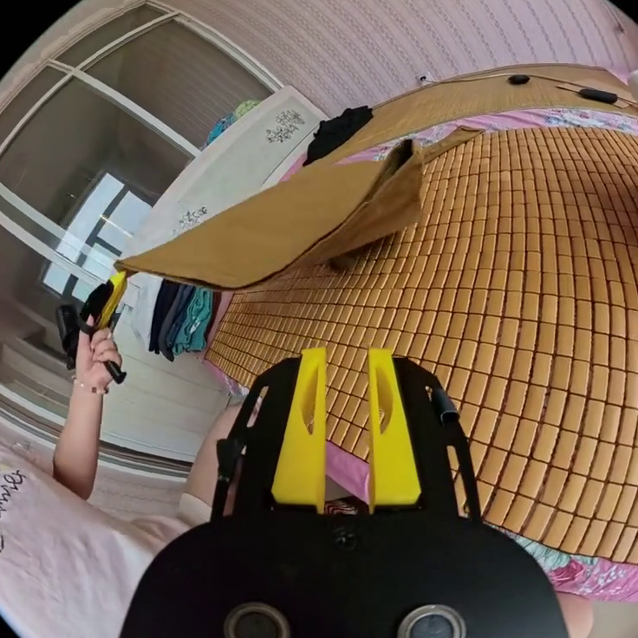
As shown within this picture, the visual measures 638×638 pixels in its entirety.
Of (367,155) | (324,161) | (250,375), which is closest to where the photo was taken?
(250,375)

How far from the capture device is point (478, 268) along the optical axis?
30.2cm

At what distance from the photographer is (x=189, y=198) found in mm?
1139

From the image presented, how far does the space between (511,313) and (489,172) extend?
32.7 cm

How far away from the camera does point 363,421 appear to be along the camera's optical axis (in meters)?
0.32

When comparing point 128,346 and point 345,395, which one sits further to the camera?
point 128,346

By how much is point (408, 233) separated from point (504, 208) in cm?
18.3

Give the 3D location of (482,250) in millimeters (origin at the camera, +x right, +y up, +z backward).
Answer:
(239, 111, -309)

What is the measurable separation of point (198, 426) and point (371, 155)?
1.77m

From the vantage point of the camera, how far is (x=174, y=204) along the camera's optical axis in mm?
1106

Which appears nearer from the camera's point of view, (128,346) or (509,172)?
(509,172)

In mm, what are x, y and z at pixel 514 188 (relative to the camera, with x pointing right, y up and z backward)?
(327, 242, -308)

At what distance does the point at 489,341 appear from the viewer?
0.25 m

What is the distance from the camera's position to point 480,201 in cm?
34.7

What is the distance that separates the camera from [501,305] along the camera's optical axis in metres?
0.25

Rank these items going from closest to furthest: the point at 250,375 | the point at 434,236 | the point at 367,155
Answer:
the point at 434,236
the point at 250,375
the point at 367,155

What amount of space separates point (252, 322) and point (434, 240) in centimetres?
52.7

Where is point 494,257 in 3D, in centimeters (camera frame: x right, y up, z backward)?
(24.9, 9.8, -29.2)

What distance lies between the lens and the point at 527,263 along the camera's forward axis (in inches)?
9.82

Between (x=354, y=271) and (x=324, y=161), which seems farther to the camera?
(x=324, y=161)

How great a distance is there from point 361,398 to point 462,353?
0.16m

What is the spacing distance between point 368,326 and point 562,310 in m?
0.28

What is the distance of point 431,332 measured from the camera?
312 millimetres
